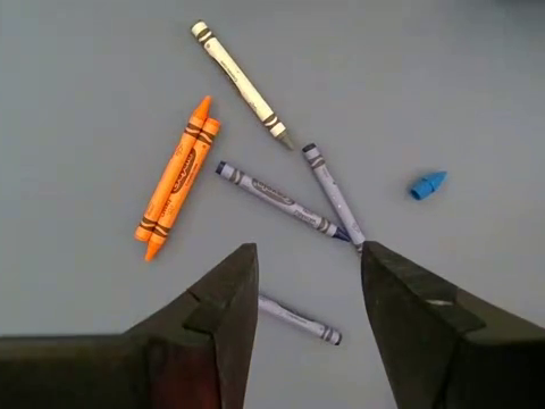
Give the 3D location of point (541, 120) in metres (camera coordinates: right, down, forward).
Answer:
(0.176, -0.055, 0.239)

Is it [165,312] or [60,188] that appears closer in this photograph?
[165,312]

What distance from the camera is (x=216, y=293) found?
0.073m

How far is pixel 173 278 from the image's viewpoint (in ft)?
0.744

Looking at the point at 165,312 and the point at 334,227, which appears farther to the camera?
the point at 334,227

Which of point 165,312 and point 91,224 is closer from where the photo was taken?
point 165,312

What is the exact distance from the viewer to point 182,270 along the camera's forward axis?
0.227 meters

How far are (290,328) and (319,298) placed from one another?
0.027m

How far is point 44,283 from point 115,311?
0.044 m

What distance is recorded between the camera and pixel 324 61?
0.730 feet

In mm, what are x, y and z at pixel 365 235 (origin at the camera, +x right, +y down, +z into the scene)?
(59, 20, 235)

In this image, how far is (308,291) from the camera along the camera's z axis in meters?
0.235

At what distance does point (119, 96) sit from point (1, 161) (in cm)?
7.8

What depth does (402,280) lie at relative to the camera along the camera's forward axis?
79mm

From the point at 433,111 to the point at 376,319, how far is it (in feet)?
0.591

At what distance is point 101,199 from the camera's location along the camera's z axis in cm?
21.8

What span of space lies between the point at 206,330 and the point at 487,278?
244mm

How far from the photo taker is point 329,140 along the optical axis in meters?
0.227

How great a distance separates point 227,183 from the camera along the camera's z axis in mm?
224

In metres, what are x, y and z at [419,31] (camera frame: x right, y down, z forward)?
(0.091, -0.107, 0.226)

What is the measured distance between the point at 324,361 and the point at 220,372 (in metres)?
0.197
